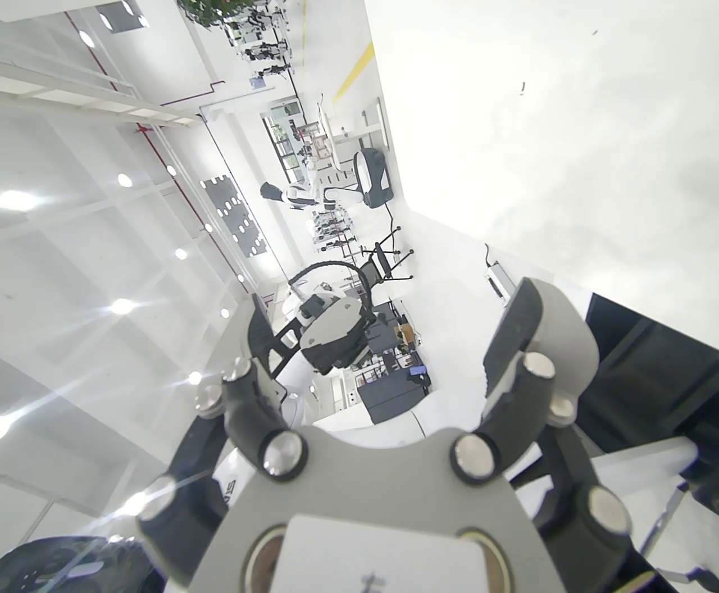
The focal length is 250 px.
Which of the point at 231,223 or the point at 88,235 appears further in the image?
the point at 231,223

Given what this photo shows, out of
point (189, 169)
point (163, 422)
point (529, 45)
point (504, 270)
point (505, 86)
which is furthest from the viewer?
point (189, 169)

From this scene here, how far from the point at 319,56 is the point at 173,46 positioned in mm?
3420

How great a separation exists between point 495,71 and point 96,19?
26.526 feet

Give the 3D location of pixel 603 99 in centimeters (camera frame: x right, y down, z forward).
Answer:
(18.2, -14.5, 20.5)

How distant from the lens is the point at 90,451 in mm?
3256

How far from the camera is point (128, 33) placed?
466.5 centimetres

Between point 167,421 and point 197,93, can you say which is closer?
point 167,421

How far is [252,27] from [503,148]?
6.811 meters

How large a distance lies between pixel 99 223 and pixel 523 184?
6369 millimetres

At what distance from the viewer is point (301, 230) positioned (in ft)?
21.870

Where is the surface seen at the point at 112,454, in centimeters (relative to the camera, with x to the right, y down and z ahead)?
(-372.1, 244.8, 345.0)

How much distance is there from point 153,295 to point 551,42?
6.232 metres

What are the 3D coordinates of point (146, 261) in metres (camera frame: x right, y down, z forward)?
(-4.479, -0.298, 4.788)

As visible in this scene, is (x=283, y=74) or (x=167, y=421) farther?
(x=283, y=74)

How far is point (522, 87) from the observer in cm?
26.9

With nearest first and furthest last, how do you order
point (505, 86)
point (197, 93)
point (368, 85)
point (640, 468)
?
point (505, 86), point (640, 468), point (368, 85), point (197, 93)

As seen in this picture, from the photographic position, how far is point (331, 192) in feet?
10.003

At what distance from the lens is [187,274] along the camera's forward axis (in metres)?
5.490

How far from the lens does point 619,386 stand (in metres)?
0.586

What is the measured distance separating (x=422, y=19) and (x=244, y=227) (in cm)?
746.8

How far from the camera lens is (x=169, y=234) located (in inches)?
215.97

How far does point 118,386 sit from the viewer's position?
3.640 metres
